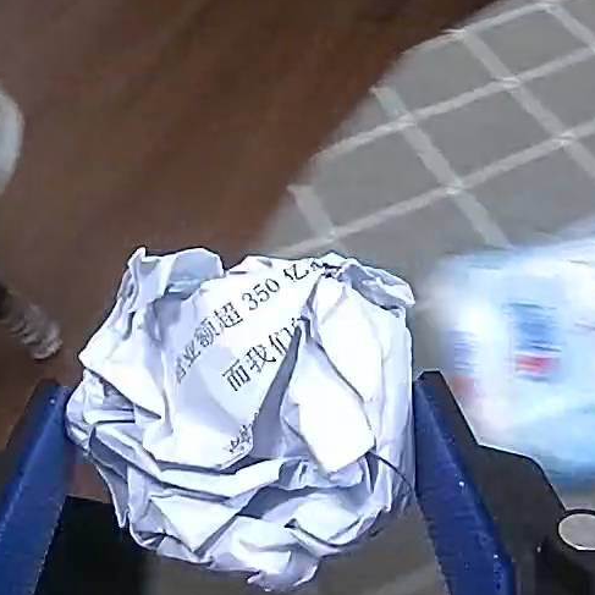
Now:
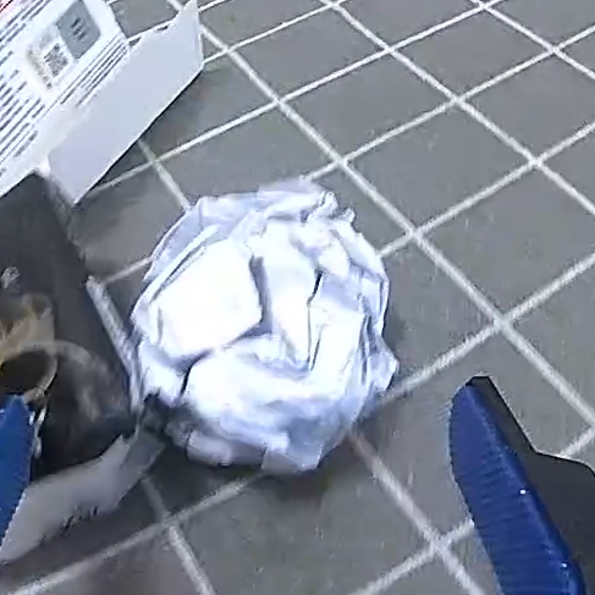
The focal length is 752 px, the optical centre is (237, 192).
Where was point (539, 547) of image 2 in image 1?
on the gripper
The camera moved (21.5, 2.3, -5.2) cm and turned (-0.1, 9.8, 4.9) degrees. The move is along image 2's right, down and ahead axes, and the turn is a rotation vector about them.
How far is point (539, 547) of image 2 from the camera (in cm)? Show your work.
In image 1: it moves with the camera, so can't triangulate
Depth by eye ≈ 7.2 cm
